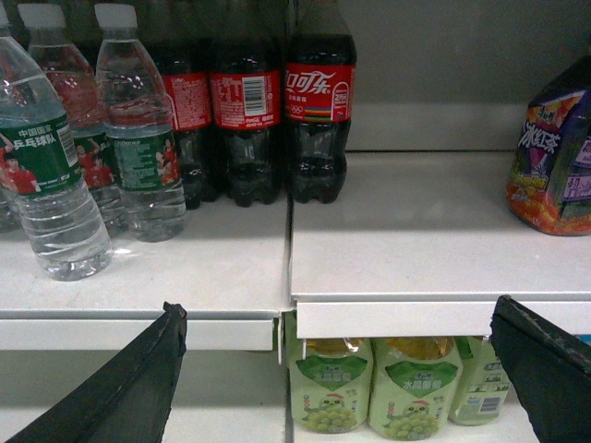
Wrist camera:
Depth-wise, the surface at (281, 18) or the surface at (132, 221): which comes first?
the surface at (132, 221)
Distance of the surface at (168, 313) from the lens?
94 millimetres
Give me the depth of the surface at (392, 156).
591 millimetres
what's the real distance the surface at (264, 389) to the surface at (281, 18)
496 millimetres
